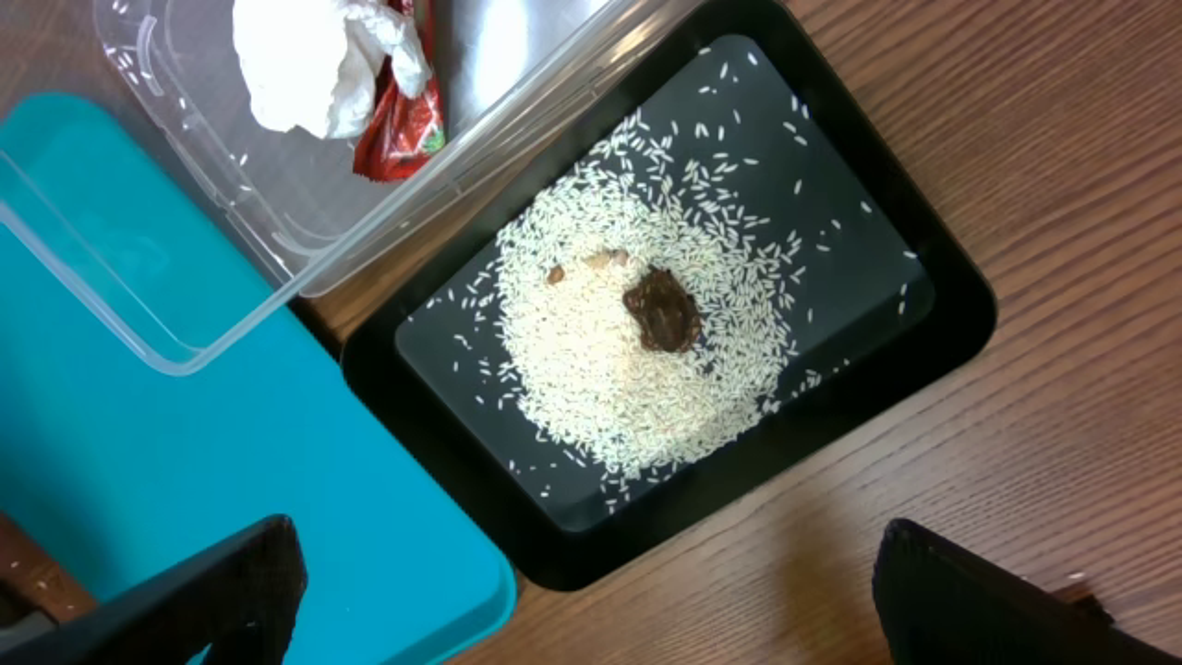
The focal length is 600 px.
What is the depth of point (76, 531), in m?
0.447
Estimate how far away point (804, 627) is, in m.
0.364
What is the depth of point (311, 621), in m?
0.433
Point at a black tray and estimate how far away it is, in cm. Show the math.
Location: (892, 348)
Edges: (539, 158), (773, 474)
Size in pixels = sqrt((773 - 539)**2 + (474 - 158)**2) = 393 px
Actual size ~ 19.7 cm
Depth = focal length * actual size / size in pixels = 600 * 19.7 / 393 = 30.1 cm
